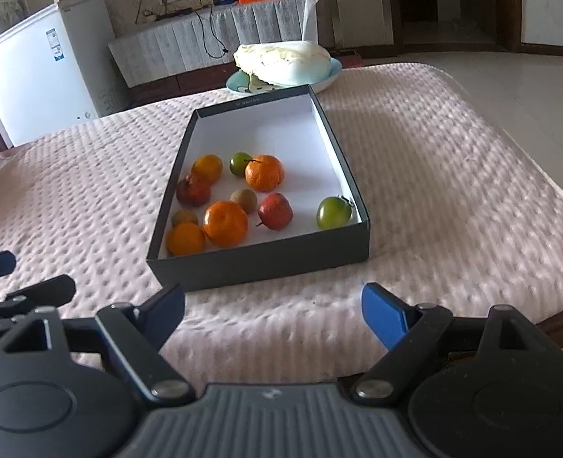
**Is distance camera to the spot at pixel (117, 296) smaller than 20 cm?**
Nope

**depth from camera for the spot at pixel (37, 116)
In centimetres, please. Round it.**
Approx. 174 cm

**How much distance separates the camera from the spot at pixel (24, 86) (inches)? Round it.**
Approx. 63 in

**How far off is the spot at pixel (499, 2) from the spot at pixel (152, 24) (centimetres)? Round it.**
Approx. 249 cm

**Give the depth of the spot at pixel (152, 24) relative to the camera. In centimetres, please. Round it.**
Approx. 177 cm

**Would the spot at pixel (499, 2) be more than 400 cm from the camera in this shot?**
Nope

